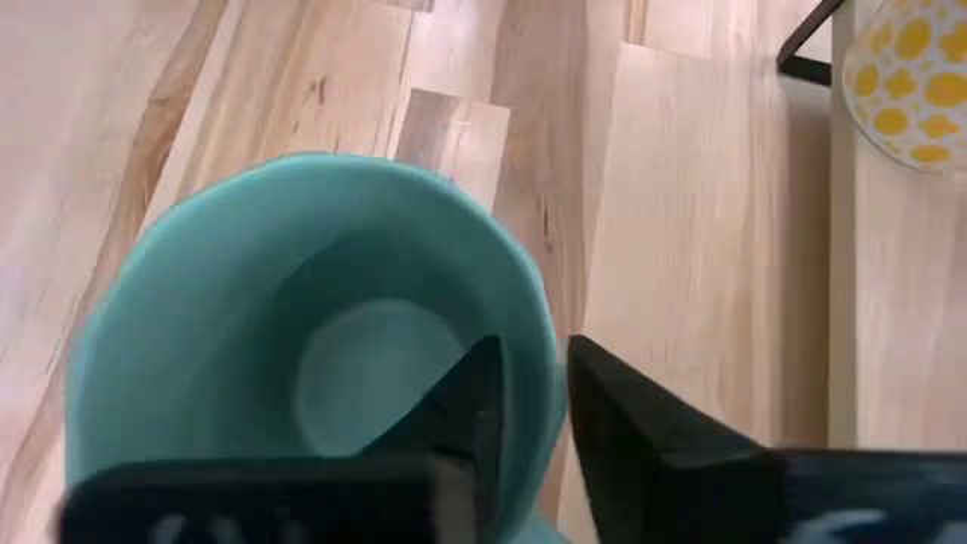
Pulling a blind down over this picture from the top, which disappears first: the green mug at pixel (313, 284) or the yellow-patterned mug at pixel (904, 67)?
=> the yellow-patterned mug
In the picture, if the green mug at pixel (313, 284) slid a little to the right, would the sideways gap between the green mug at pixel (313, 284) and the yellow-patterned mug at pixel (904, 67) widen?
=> no
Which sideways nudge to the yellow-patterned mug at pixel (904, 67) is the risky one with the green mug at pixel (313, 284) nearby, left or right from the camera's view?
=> left
